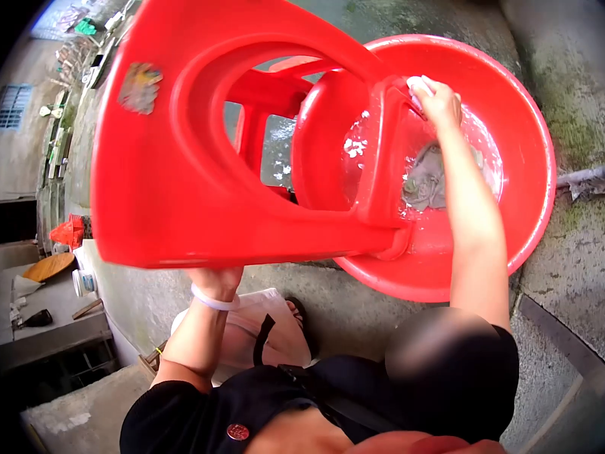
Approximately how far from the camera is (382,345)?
607 millimetres

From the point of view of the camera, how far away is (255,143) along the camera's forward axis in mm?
585

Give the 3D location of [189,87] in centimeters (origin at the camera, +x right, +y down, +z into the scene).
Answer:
(-9.1, -10.8, 14.1)

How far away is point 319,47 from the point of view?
21.3 centimetres

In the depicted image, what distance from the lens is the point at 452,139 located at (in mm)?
279

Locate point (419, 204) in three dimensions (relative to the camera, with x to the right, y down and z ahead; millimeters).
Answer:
(300, -61, 543)

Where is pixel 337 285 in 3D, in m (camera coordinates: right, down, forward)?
(0.099, 0.171, 0.657)

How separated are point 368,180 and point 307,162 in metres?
0.236

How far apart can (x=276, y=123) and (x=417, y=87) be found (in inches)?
21.38

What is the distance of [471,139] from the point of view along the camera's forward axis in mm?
477

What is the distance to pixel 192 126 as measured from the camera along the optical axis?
157 mm

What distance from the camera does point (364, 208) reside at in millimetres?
324

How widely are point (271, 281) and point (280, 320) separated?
19.0 cm

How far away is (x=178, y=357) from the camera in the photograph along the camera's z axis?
27.6 centimetres

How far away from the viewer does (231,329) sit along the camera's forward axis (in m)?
0.403

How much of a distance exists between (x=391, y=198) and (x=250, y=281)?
593mm

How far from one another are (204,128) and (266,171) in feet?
2.024
